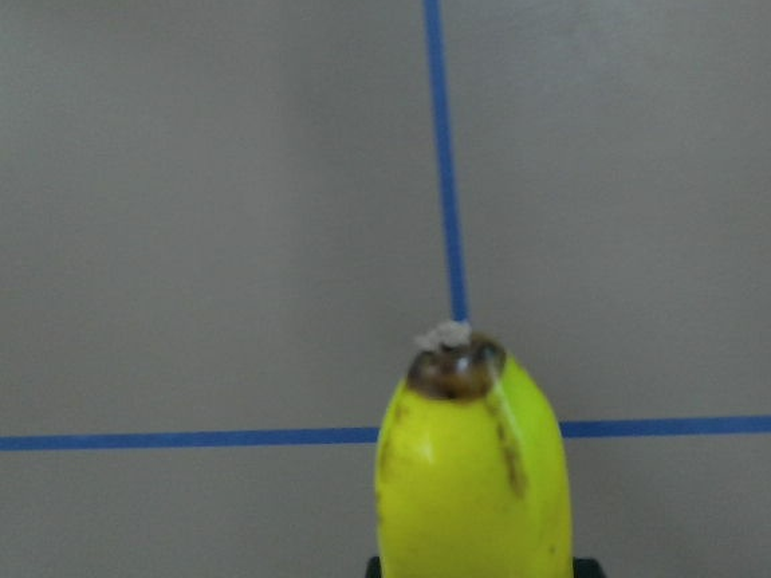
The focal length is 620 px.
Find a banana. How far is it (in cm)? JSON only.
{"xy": [472, 480], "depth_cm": 10.2}
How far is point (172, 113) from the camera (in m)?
0.414
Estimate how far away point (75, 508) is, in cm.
42.8
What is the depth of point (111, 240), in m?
0.422
